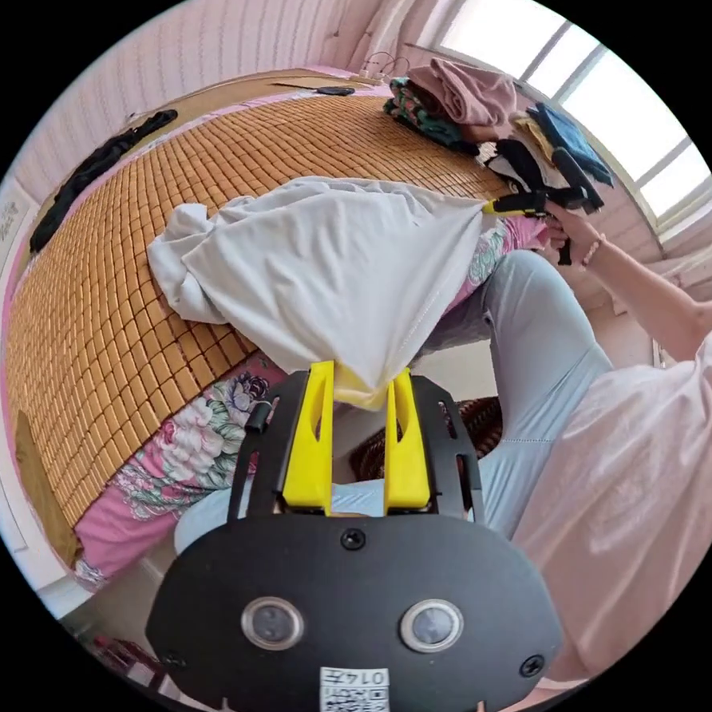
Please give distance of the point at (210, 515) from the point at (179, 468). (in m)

approximately 0.077 m

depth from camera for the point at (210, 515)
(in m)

approximately 0.204 m

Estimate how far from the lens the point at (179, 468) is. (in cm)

approximately 22.6 cm

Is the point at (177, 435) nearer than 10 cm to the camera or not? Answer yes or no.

no

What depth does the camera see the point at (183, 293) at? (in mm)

approximately 233 mm

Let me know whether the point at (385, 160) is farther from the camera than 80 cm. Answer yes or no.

no

